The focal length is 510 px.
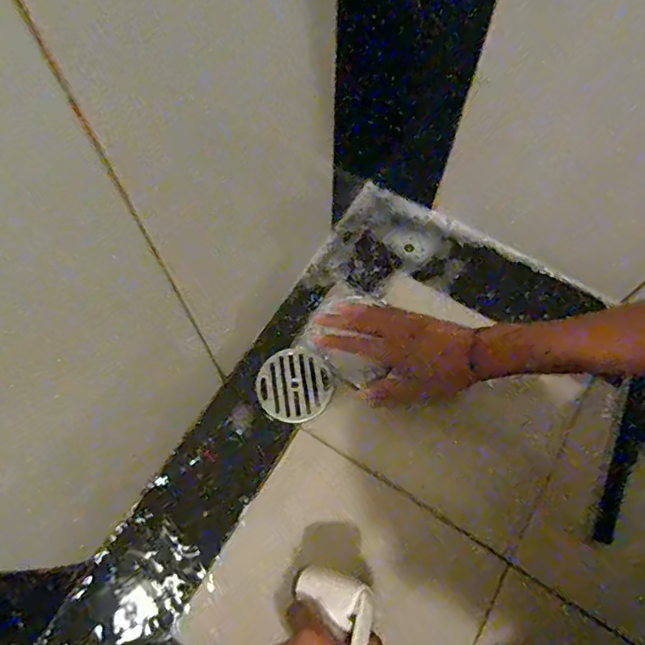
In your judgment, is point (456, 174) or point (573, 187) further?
point (456, 174)

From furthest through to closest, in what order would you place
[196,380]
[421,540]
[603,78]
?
[196,380]
[421,540]
[603,78]

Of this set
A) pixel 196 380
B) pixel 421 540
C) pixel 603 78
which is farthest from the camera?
pixel 196 380

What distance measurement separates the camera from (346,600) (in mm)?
355

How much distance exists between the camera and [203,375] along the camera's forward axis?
0.610 m

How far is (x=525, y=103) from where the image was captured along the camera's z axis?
0.526 m

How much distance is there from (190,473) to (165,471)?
0.027 m

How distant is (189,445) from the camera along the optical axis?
1.882ft

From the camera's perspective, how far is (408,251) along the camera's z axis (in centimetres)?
69.4

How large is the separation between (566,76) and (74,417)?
0.581 metres

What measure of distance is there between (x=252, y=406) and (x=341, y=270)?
0.704 feet

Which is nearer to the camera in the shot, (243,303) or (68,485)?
(68,485)

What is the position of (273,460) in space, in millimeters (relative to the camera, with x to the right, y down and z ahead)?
(-56, 157, 577)

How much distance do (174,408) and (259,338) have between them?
0.138 meters

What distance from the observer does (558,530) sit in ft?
1.697

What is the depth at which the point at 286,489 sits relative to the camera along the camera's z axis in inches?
22.07

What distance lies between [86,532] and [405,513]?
0.320 meters

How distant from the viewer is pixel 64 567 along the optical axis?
440mm

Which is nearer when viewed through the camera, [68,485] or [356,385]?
[68,485]

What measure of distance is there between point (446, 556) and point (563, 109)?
1.562 ft

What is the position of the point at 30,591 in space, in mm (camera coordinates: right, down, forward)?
(-232, 214, 402)

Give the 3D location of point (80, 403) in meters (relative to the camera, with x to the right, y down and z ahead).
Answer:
(-0.248, 0.083, 0.521)

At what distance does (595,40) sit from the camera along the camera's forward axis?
43.1 cm
